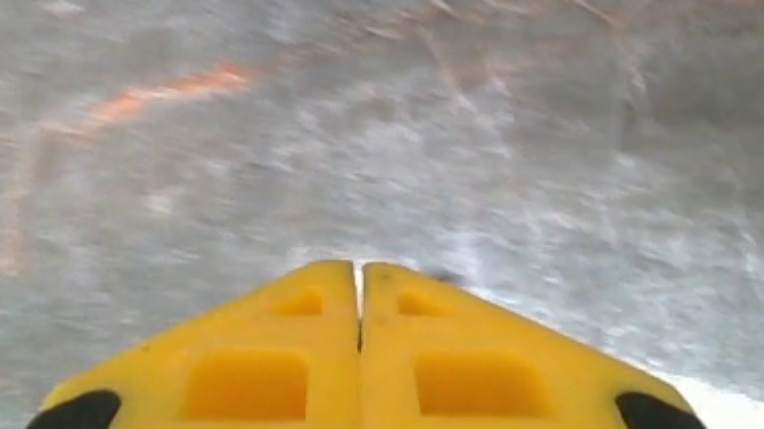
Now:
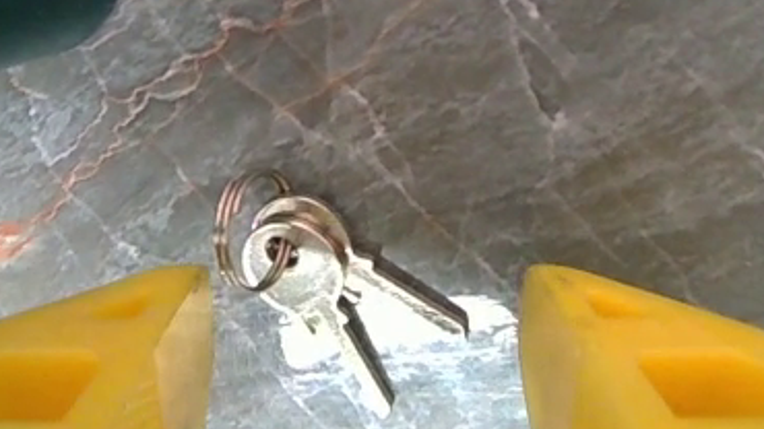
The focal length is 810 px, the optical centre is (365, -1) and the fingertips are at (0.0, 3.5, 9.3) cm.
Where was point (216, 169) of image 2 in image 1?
[388, 92]
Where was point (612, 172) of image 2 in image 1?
[646, 207]
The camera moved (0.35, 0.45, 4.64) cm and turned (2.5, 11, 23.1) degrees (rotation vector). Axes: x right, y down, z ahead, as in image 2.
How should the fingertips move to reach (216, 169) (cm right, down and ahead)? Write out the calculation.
Same point in image 1: (388, 92)
Lens distortion: small
With the camera's turn undone = (388, 92) rotated by (-2.5, -11, -23.1) degrees = (278, 143)
Parallax in x = 278 - 216 = 62 px
Pixels from centre = 278 - 365 = -87 px
Depth = (focal length * move right - pixels from centre * move ahead) / parallax = (810 * 0.35 - (-87) * 4.64) / 62 = (283.5 - (-403.68)) / 62 = 687.18 / 62 = 11.1 cm
Right of the camera = (x - centre x) * depth / focal length = (216 - 365) * 11.1 / 810 = -2.0 cm
Down from the camera = (y - centre y) * depth / focal length = (169 - (-1)) * 11.1 / 810 = 2.3 cm
From the fingertips = (right, down, depth) - fingertips = (-2.0, 2.3, 11.1) - (0.0, 3.5, 9.3) = (-2.0, -1.2, 1.8) cm
Between the fingers? no
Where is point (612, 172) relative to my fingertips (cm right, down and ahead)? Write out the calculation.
Same point in image 1: (646, 207)
Lens distortion: small
With the camera's turn undone = (646, 207) rotated by (-2.5, -11, -23.1) degrees = (548, 140)
Parallax in x = 548 - 612 = -64 px
Pixels from centre = 548 - 365 = 183 px
Depth = (focal length * move right - pixels from centre * move ahead) / parallax = (810 * 0.35 - 183 * 4.64) / (-64) = (283.5 - 849.12) / (-64) = -565.62 / (-64) = 8.8 cm
Right of the camera = (x - centre x) * depth / focal length = (612 - 365) * 8.8 / 810 = 2.7 cm
Down from the camera = (y - centre y) * depth / focal length = (172 - (-1)) * 8.8 / 810 = 1.9 cm
From the fingertips = (right, down, depth) - fingertips = (2.7, 1.9, 8.8) - (0.0, 3.5, 9.3) = (2.7, -1.6, -0.5) cm
Between the fingers? maybe
